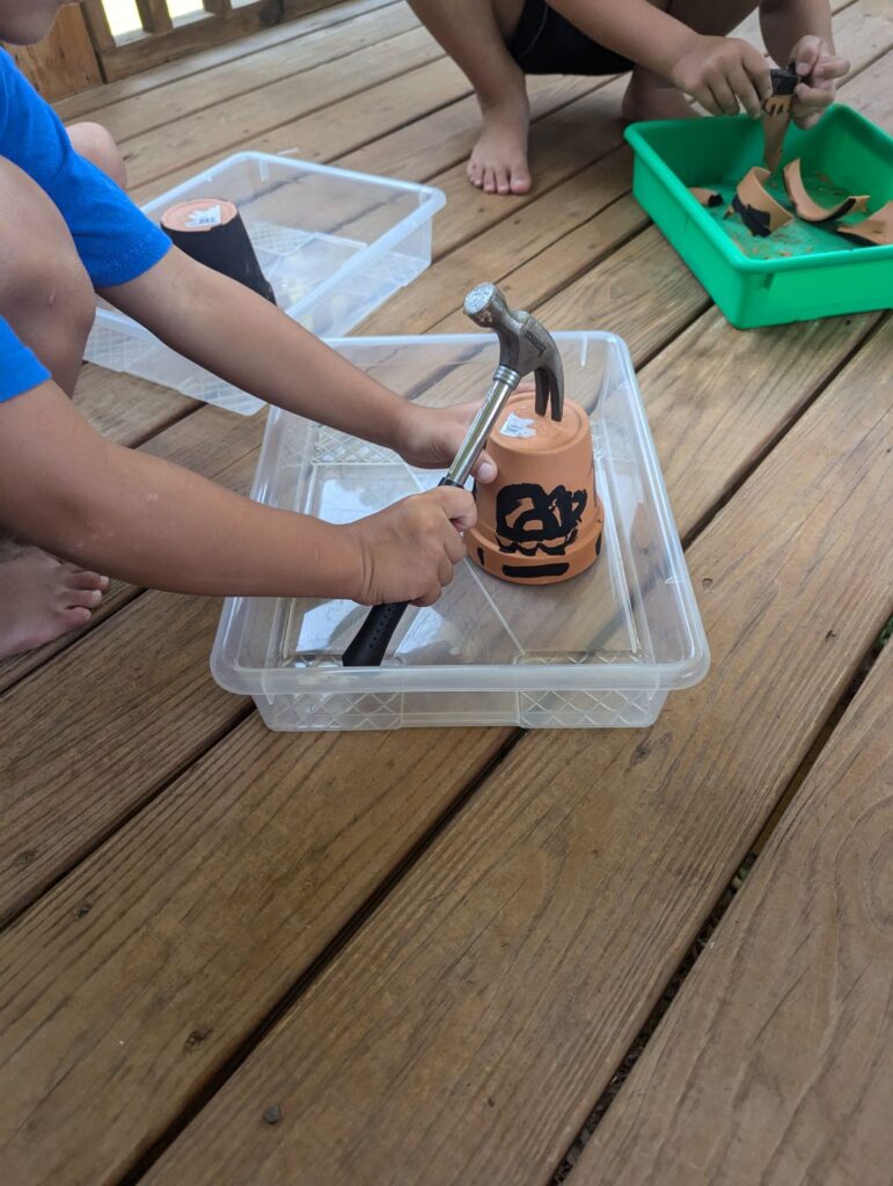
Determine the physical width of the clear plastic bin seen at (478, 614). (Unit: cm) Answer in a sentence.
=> The clear plastic bin seen at (478, 614) has a width of 29 centimeters.
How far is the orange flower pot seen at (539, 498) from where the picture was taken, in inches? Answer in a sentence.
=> Relative to the camera, the orange flower pot seen at (539, 498) sits at a depth of 30 inches.
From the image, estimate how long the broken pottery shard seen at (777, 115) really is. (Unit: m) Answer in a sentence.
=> End to end, the broken pottery shard seen at (777, 115) spans about 0.09 meters.
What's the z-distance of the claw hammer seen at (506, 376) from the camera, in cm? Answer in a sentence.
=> From the lens, the claw hammer seen at (506, 376) is about 71 centimeters away.
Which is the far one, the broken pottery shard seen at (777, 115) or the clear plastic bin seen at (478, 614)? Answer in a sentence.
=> From the camera's viewpoint, the farther of the broken pottery shard seen at (777, 115) and the clear plastic bin seen at (478, 614) is the broken pottery shard.
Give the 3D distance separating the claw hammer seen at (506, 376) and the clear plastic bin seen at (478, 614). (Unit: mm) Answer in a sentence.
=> The actual distance between the claw hammer seen at (506, 376) and the clear plastic bin seen at (478, 614) is close to 162 millimeters.
